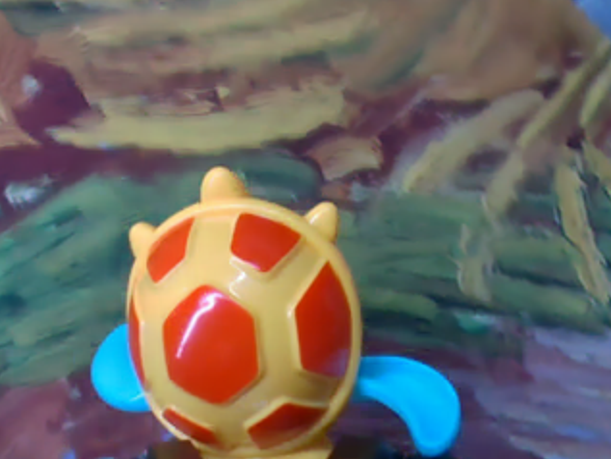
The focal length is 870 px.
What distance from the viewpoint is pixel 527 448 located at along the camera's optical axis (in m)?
0.322

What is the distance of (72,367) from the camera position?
0.313 m

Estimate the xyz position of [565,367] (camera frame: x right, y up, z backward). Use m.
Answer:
(0.095, -0.050, -0.322)

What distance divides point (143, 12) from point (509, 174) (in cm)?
14.5

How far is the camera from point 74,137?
31.1cm

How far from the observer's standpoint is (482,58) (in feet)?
1.044

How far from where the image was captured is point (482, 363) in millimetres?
321

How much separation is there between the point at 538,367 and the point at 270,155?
0.409ft

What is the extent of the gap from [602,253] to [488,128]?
0.062 m

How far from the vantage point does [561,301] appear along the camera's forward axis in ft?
1.056

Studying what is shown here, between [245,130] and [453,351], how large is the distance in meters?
0.111

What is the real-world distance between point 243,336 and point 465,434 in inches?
8.25

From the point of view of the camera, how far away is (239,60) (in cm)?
31.3

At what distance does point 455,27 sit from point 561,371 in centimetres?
13.1

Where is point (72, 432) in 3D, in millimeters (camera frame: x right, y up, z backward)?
(-84, -73, -313)

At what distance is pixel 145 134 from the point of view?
312mm

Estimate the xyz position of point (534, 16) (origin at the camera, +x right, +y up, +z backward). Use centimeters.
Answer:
(8.3, 7.8, -31.9)

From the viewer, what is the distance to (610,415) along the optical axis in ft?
1.062
